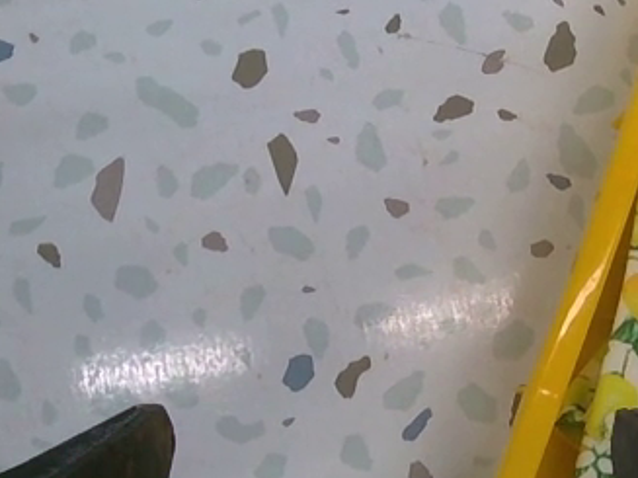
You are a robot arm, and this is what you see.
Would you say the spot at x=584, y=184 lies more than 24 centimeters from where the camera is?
yes
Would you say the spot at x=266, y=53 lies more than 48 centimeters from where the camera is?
no
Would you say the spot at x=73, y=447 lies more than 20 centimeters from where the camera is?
no
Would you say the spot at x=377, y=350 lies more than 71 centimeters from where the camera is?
no
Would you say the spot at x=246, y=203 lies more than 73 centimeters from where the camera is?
no
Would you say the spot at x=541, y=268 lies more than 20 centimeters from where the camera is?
yes
